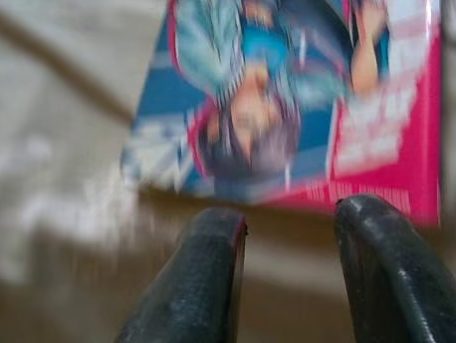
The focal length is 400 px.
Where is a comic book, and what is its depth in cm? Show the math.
Position in the image: (290, 95)
Edge pixels: (142, 92), (439, 92)
Size in the image = 439 − 142 = 297 px
Real size ≈ 15.0 cm
Depth = focal length × real size ÷ size in the image = 400 × 15.0 ÷ 297 = 20.2 cm
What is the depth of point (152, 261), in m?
0.191
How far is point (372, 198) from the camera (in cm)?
9.1
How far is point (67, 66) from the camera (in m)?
0.217
